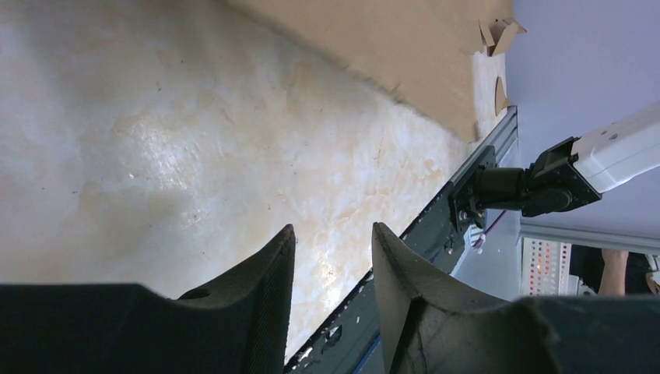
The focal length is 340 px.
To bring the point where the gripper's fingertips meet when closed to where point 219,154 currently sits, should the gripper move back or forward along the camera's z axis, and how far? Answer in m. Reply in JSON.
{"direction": "forward", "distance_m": 0.033}

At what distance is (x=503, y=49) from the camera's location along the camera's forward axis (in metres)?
0.577

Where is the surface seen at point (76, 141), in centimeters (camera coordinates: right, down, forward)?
(-10.3, -1.8, 13.2)

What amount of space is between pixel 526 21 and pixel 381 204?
56.2cm

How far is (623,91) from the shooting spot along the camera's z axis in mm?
600

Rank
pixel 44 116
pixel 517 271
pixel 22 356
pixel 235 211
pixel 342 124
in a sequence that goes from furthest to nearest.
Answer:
pixel 517 271
pixel 342 124
pixel 235 211
pixel 44 116
pixel 22 356

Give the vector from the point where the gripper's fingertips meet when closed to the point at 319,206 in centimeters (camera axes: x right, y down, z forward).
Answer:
(-1.2, -0.5, 9.8)

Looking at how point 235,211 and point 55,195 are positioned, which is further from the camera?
point 235,211

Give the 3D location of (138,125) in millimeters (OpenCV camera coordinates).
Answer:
(-88, -27, 149)

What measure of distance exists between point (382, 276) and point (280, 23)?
6.75 inches

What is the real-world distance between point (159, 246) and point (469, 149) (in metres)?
0.457

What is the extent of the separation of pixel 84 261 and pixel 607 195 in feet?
2.810

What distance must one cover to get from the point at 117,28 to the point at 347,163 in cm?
17.2

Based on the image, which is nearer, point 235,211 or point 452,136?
point 235,211

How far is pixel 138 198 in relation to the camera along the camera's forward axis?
151 millimetres

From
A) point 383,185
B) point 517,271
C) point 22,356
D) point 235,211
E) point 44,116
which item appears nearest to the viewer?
point 22,356

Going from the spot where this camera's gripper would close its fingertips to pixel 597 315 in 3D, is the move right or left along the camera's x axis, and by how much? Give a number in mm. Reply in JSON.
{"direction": "right", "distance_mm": 25}

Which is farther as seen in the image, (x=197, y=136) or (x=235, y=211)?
(x=235, y=211)

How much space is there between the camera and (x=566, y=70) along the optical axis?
634 mm

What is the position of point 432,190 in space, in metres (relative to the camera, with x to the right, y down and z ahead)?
(0.116, 0.004, 0.404)

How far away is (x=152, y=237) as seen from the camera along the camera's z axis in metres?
0.157

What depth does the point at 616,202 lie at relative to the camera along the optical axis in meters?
0.676

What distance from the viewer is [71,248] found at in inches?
5.22

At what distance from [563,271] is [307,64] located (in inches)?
39.42

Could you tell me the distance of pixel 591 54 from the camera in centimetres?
60.2

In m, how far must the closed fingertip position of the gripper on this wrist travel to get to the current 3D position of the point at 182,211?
0.079

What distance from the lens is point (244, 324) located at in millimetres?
62
